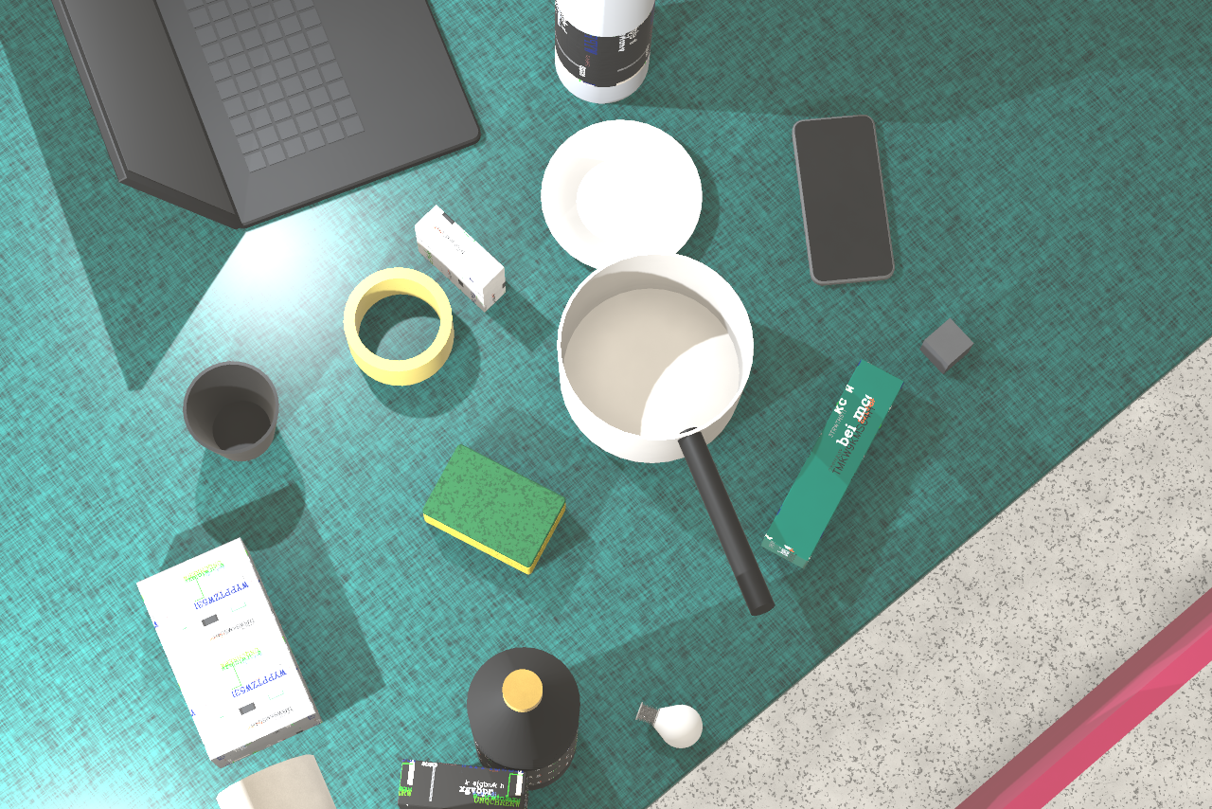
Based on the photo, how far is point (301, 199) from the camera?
222.7cm

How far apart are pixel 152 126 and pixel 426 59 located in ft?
0.92

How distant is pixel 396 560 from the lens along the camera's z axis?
2.16 meters

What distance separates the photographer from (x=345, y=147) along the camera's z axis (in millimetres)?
2241

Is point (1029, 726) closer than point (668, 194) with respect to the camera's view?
No

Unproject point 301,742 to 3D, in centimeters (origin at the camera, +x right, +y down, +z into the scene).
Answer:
(-26.3, 29.2, 211.5)

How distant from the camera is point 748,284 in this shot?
2229mm

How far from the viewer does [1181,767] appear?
2768 millimetres

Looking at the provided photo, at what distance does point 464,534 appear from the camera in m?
2.13

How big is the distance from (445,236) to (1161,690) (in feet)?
2.38

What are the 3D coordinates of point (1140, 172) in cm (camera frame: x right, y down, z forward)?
(49.5, -21.4, 226.5)

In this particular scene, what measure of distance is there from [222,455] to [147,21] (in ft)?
1.36

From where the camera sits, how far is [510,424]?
2.19m

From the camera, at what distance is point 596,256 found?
87.29 inches

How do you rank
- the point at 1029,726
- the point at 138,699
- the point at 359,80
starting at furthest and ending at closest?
1. the point at 1029,726
2. the point at 359,80
3. the point at 138,699

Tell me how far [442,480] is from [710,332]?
0.28 m

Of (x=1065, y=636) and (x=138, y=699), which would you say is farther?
(x=1065, y=636)
